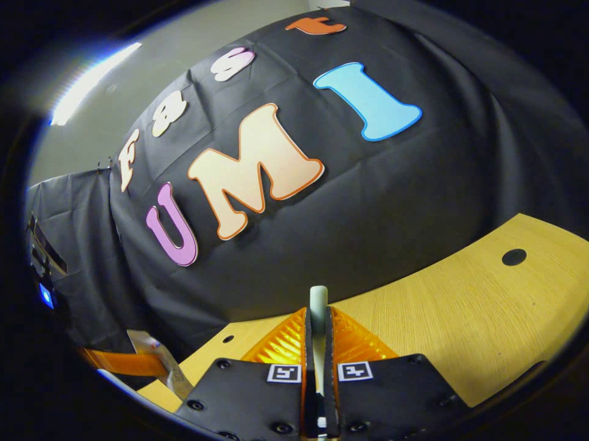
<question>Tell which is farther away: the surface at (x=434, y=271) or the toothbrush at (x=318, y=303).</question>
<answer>the surface at (x=434, y=271)</answer>
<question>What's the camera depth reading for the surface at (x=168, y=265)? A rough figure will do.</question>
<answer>approximately 0.75 metres</answer>
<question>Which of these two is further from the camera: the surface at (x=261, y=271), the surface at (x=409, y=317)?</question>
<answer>the surface at (x=261, y=271)</answer>
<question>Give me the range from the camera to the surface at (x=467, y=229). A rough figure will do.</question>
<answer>approximately 0.34 metres</answer>
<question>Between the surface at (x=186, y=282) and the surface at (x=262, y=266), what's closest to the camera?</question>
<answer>the surface at (x=262, y=266)</answer>
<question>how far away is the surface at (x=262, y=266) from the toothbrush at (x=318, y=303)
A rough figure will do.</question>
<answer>approximately 0.48 metres</answer>
